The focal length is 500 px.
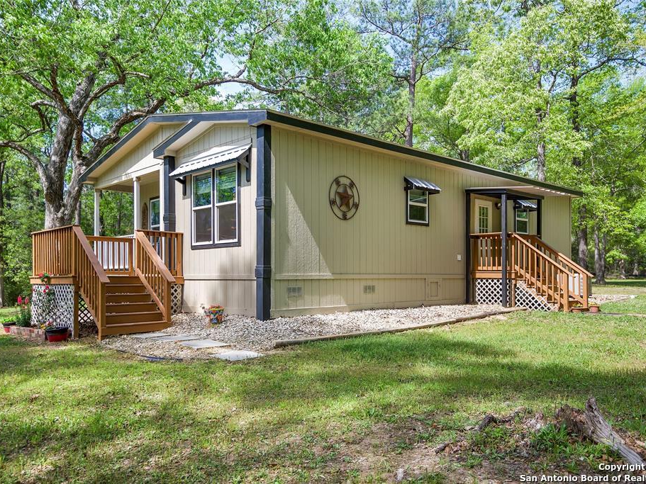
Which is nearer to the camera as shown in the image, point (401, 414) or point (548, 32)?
point (401, 414)

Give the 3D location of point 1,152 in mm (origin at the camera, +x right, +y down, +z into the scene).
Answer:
(-11549, -3236, 17588)

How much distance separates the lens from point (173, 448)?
3026 mm

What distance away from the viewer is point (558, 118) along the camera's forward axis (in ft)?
63.9

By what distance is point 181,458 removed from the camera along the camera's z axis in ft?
9.48

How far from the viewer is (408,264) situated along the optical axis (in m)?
10.9

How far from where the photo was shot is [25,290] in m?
19.5

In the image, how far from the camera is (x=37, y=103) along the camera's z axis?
47.1 ft

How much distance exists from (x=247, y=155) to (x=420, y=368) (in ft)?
16.5

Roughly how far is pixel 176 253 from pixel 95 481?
292 inches

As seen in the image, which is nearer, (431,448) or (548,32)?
(431,448)

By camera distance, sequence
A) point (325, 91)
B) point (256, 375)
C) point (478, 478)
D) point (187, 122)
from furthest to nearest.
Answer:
point (325, 91)
point (187, 122)
point (256, 375)
point (478, 478)

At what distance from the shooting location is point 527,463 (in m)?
2.64

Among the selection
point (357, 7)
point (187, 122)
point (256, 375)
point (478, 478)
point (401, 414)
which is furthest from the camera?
point (357, 7)

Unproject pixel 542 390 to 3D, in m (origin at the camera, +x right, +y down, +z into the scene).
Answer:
(1.78, 1.20, 4.09)

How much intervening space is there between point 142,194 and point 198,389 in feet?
31.8

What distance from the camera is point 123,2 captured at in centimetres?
1358

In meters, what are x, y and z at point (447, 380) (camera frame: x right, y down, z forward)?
(1.12, 1.25, 4.52)

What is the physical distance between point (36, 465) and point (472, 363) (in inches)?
159

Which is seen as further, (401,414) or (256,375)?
(256,375)

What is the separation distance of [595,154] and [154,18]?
61.6ft

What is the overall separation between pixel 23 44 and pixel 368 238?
857 centimetres

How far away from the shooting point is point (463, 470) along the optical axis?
8.54 ft
